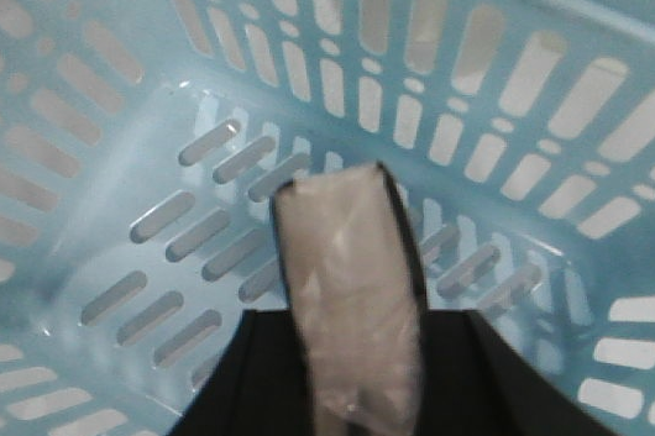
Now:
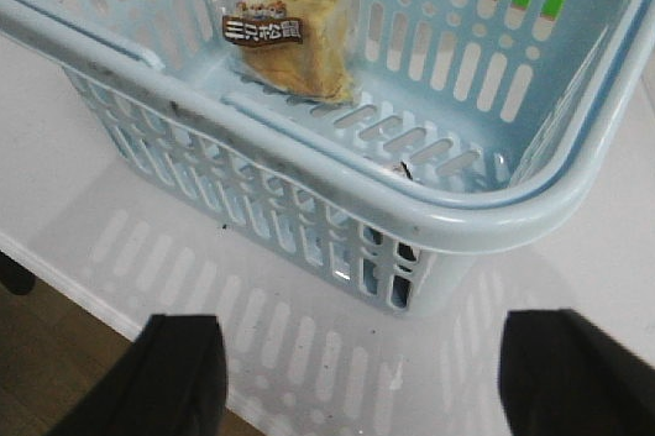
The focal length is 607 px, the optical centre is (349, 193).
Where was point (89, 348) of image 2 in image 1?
hidden
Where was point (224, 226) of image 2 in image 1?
hidden
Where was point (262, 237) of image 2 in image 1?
out of view
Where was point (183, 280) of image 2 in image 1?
out of view
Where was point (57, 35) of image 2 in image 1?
out of view
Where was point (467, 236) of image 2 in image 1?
out of view
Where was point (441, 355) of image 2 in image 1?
out of view
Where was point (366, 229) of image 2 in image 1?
out of view
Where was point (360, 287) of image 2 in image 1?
out of view
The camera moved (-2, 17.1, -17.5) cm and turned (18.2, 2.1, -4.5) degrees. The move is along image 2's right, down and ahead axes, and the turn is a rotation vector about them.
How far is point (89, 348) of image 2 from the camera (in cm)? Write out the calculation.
In image 1: hidden, so can't triangulate
Estimated depth ≈ 117.1 cm
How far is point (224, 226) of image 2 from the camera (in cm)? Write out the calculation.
In image 1: hidden, so can't triangulate
Estimated depth ≈ 42.1 cm
